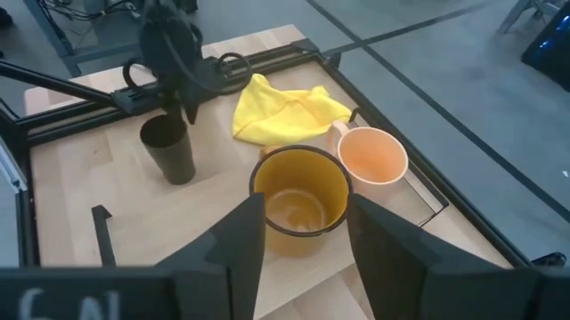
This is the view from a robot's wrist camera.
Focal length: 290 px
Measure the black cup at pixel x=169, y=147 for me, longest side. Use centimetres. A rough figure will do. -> 14 centimetres
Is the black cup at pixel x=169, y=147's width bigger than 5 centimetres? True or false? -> true
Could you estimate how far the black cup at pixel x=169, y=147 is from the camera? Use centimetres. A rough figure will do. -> 48 centimetres
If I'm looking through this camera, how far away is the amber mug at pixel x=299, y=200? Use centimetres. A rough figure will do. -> 40 centimetres
